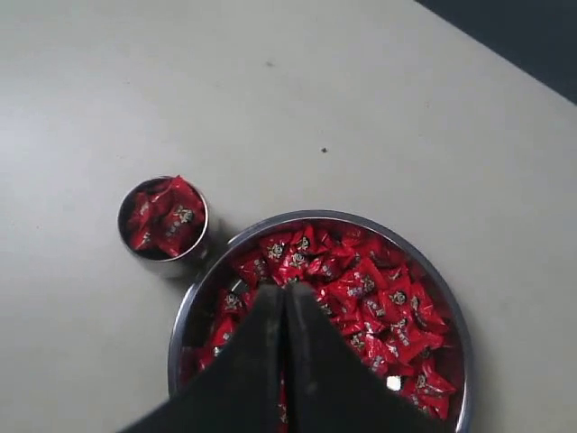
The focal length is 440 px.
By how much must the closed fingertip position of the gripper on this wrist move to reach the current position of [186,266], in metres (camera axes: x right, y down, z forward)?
(-0.079, 0.022, 0.227)

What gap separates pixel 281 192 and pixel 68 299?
0.206m

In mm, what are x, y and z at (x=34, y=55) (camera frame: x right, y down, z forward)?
(-255, -144, 452)

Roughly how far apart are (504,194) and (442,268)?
9.9 centimetres

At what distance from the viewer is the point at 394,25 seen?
483mm

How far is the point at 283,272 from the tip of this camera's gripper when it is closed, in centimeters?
25.5

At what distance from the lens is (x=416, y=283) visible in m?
0.375

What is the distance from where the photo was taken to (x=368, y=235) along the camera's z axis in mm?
376

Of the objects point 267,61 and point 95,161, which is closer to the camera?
point 95,161

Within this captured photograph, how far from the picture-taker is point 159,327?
377 mm

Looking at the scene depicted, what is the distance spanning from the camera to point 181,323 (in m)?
0.344

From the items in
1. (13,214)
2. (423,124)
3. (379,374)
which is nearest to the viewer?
(379,374)

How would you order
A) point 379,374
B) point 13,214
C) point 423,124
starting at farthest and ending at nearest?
1. point 423,124
2. point 13,214
3. point 379,374

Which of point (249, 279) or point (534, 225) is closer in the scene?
point (249, 279)

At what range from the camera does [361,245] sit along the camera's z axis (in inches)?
15.00

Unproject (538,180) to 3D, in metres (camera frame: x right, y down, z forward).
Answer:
(0.244, -0.017, 0.436)

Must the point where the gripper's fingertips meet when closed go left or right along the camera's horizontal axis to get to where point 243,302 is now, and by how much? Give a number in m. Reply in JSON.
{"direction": "left", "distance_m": 0.036}

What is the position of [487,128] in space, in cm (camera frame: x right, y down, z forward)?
(20.1, -7.0, 45.1)

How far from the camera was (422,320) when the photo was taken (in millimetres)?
367

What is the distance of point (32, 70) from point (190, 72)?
156 millimetres

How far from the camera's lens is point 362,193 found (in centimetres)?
42.4

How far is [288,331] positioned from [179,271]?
279 mm

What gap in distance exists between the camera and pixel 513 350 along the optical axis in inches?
15.22

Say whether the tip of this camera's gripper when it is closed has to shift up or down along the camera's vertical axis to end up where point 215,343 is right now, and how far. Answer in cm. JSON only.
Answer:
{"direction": "down", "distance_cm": 8.4}

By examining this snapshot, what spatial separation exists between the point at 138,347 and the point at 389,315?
0.208 meters

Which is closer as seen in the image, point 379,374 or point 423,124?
point 379,374

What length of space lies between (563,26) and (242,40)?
0.322 m
